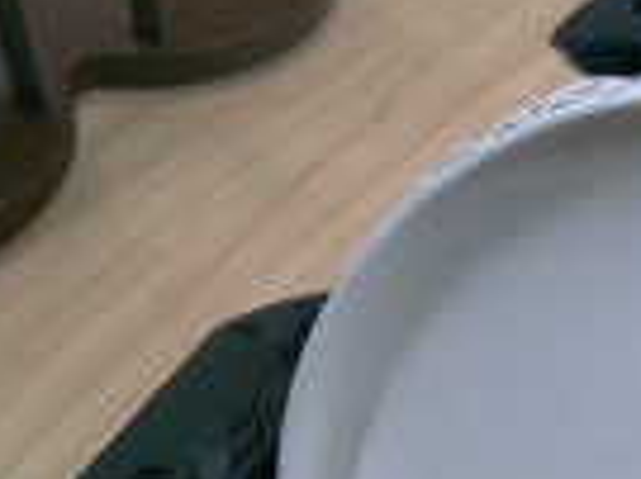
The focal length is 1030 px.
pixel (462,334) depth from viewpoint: 8.0 cm.
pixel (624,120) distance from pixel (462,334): 2.0 cm.
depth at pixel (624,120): 7.4 cm.
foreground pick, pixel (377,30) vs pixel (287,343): Pixel (287,343).
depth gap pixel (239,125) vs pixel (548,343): 20.6 cm.
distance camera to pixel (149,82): 29.3 cm.
